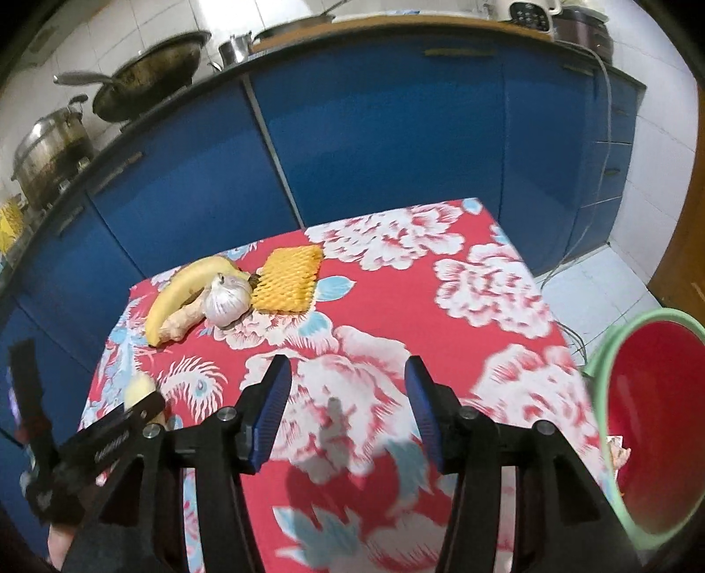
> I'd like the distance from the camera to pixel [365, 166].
Approx. 0.447 m
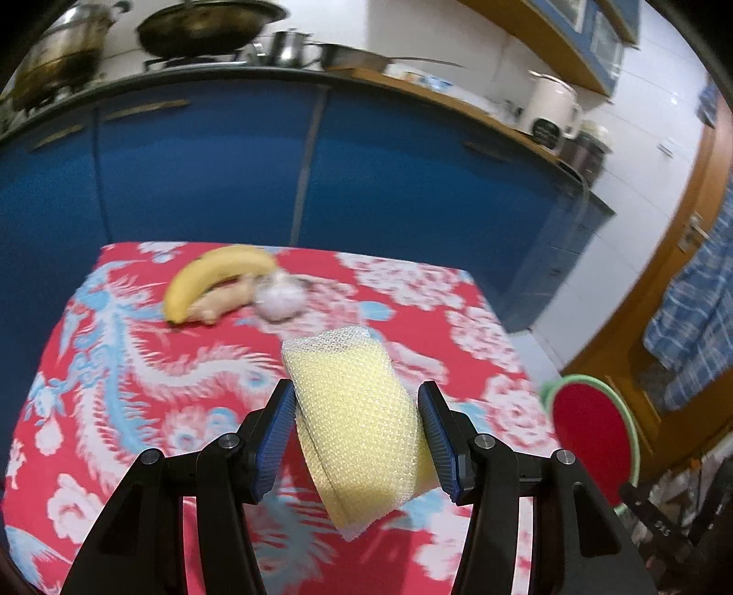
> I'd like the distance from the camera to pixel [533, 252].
Approx. 0.829 m
